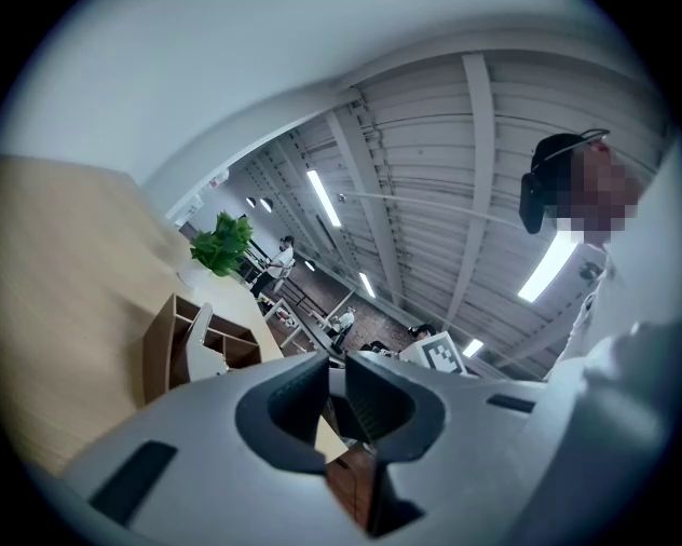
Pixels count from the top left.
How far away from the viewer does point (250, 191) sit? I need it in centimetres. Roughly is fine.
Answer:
463 centimetres
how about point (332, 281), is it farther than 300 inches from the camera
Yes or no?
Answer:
no
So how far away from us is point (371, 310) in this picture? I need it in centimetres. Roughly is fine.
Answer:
457 centimetres
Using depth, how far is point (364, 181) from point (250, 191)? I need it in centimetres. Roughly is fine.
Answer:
442 centimetres
